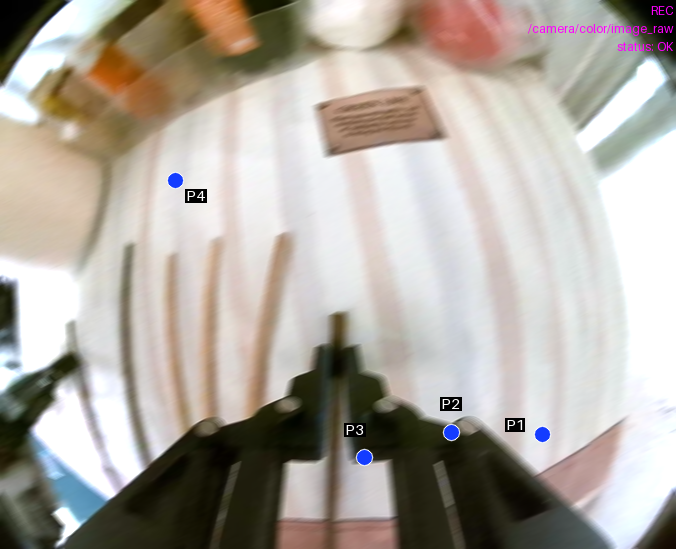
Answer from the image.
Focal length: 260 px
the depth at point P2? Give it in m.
That's 0.065 m.
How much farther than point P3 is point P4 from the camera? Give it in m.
0.068 m farther.
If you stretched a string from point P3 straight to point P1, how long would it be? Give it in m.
That's roughly 0.118 m.
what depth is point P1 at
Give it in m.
Looks like 0.096 m.
